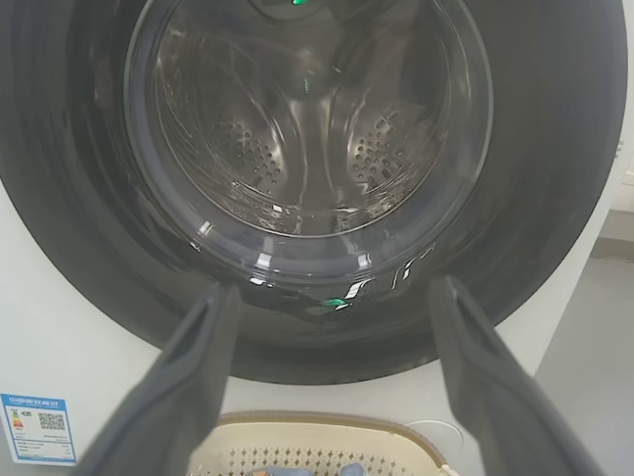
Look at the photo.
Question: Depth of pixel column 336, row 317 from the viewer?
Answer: 44 cm

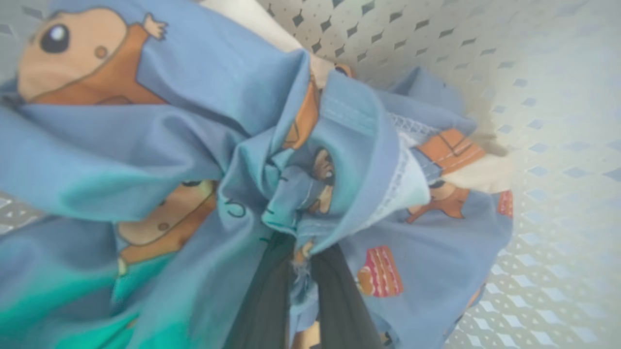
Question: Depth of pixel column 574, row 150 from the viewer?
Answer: 11 cm

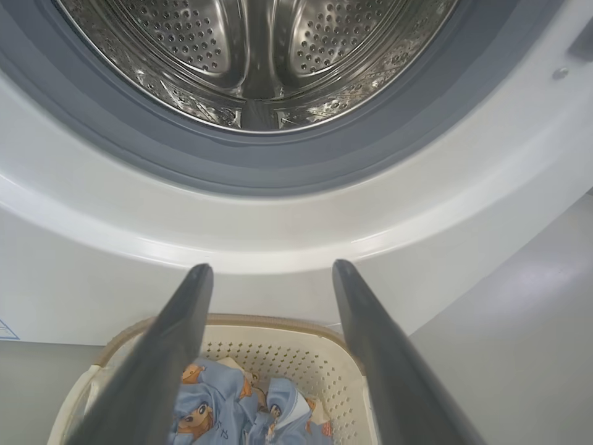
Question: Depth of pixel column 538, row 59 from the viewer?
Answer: 17 cm

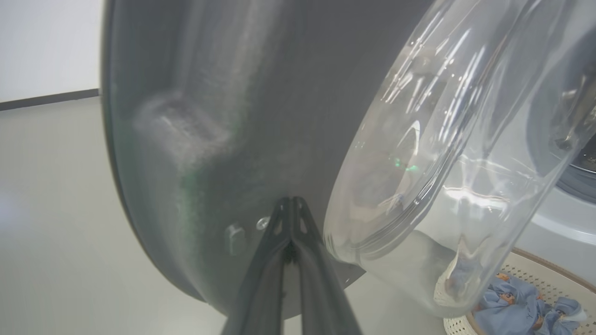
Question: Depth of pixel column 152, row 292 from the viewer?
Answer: 54 cm

